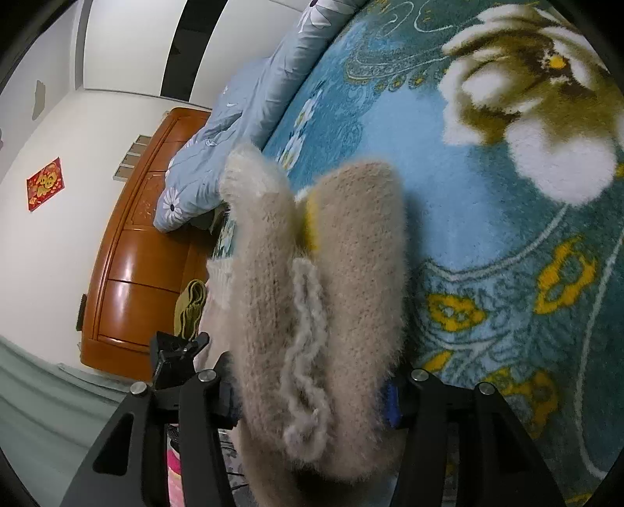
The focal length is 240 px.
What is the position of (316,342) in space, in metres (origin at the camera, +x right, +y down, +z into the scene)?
(0.002, 0.027, 0.083)

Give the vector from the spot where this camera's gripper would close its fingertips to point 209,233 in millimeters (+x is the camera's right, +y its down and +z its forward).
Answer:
(-495, -199, 950)

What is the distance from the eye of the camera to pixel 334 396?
0.252 ft

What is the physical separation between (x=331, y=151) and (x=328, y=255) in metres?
0.163

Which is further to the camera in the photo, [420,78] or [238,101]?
[238,101]

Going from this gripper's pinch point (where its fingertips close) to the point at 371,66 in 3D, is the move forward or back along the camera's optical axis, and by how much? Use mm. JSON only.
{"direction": "forward", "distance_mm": 42}

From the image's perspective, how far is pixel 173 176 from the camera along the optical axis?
0.839 metres

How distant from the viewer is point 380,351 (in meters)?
0.078

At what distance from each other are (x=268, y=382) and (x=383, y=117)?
0.179m

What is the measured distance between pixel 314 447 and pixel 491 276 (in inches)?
3.53

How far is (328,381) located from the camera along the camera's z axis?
0.261 feet

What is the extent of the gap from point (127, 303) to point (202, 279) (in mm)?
384

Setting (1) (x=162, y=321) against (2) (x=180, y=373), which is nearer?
(2) (x=180, y=373)

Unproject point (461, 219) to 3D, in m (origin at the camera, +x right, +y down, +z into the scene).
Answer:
(0.062, -0.019, 0.083)

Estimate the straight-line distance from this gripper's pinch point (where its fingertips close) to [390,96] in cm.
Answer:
17.6

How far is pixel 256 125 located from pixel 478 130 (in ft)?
1.847

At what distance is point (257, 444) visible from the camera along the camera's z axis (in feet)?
0.228

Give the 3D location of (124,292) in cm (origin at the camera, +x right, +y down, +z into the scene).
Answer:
(-82.4, 11.4, 81.2)

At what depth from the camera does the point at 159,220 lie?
2.849 feet

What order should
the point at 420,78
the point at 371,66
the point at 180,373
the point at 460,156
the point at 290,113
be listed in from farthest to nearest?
1. the point at 290,113
2. the point at 180,373
3. the point at 371,66
4. the point at 420,78
5. the point at 460,156

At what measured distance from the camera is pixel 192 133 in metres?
1.203

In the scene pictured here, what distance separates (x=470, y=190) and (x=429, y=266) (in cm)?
3.8

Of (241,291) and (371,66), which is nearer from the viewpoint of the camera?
(241,291)

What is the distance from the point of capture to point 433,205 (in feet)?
0.317

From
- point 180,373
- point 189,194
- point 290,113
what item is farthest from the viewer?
point 189,194

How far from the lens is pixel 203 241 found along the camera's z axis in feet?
3.468

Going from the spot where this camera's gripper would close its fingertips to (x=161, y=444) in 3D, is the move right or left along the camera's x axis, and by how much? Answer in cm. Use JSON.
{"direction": "left", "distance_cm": 5.0}
